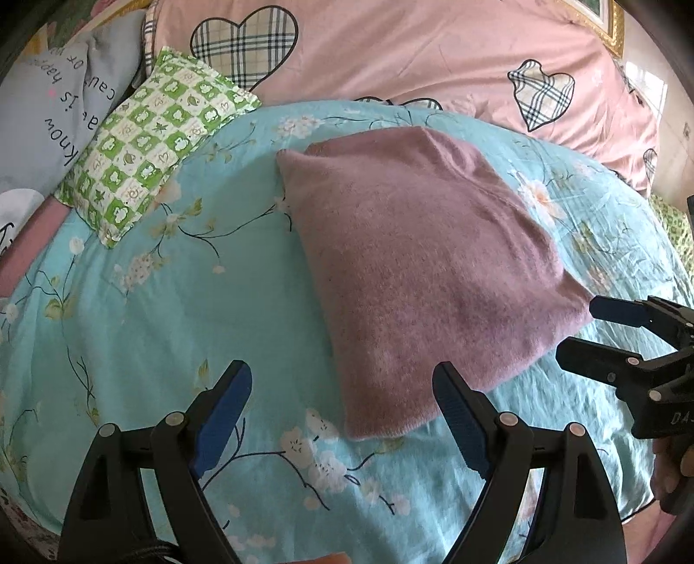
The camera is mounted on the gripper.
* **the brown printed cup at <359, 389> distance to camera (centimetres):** Not visible.
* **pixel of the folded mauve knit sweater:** <429, 277>
